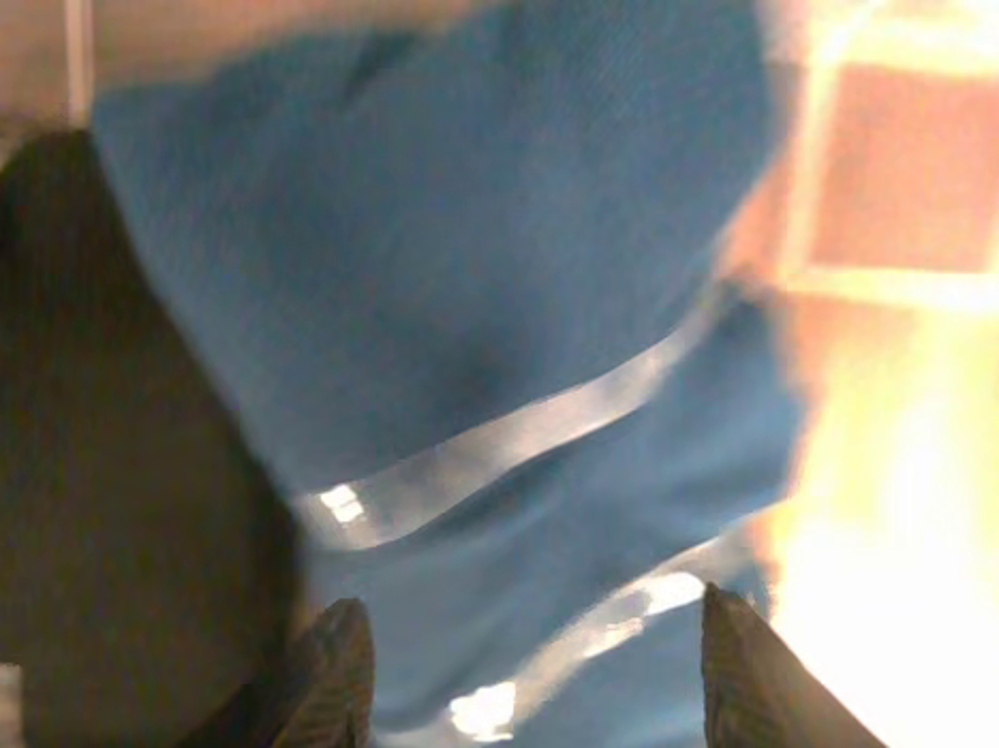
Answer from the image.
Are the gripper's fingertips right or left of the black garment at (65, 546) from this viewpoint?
right
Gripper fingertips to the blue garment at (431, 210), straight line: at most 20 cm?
yes
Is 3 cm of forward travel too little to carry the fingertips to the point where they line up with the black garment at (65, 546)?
yes
